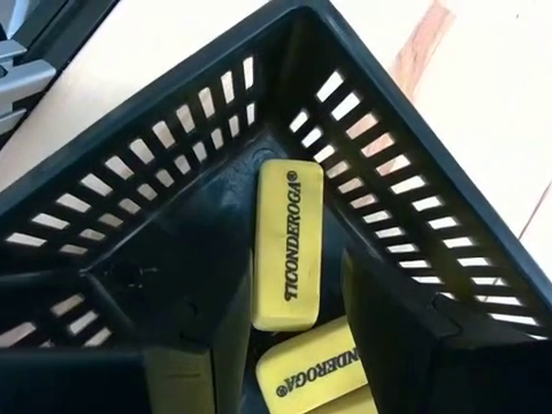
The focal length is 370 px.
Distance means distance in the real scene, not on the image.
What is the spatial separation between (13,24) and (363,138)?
13.0cm

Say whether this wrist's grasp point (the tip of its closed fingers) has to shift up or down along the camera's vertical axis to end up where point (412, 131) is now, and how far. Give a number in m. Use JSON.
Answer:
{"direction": "up", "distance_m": 0.035}

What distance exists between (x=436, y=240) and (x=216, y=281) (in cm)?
6.5

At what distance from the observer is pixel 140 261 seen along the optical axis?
0.431 ft

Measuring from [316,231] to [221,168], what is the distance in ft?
0.135

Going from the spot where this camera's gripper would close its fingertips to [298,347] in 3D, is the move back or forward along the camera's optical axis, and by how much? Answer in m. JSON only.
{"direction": "forward", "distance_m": 0.018}

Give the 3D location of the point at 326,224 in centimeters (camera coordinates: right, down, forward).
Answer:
(1.9, 0.7, 14.1)

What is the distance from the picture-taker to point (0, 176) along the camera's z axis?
12.7 centimetres

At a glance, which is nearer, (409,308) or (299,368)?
(409,308)

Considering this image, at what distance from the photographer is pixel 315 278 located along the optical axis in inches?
4.98

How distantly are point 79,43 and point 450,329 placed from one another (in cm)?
14.5

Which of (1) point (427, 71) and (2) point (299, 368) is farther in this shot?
(1) point (427, 71)

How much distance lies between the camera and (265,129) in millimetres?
138

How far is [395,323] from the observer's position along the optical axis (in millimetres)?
77

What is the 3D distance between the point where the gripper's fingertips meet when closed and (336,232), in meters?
0.036

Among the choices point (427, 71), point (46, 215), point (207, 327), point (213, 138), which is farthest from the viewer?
point (427, 71)

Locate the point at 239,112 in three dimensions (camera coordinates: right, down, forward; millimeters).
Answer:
(-11, -30, 117)

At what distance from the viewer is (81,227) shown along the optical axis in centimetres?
10.4

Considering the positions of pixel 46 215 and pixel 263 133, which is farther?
pixel 263 133

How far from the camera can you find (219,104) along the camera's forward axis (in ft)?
0.338

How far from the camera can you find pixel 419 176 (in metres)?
0.096

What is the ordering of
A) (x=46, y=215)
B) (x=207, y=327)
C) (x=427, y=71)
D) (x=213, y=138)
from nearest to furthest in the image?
1. (x=207, y=327)
2. (x=46, y=215)
3. (x=213, y=138)
4. (x=427, y=71)

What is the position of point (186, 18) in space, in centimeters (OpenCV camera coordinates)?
(-3.4, -7.1, 14.0)

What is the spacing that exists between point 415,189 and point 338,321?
0.057 meters

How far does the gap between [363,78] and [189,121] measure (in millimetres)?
50

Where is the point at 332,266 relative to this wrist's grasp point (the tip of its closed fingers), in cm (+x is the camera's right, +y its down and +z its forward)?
(1.3, 0.5, 3.2)

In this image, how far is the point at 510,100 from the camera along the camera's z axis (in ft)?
0.517
